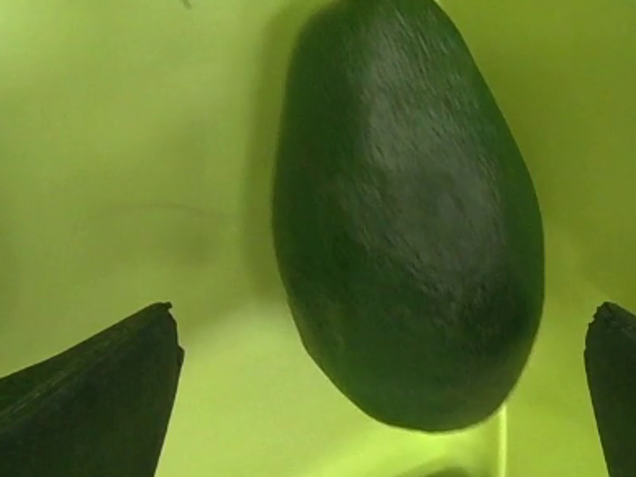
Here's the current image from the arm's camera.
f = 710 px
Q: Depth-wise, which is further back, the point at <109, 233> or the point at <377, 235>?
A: The point at <109, 233>.
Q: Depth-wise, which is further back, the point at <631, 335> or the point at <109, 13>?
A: The point at <109, 13>.
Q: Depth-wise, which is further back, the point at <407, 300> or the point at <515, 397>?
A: The point at <515, 397>.
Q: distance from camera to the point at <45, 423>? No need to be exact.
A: Approx. 10 cm.
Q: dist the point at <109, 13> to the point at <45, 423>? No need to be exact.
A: Approx. 8 cm.
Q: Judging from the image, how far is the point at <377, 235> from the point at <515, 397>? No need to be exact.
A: Approx. 9 cm.
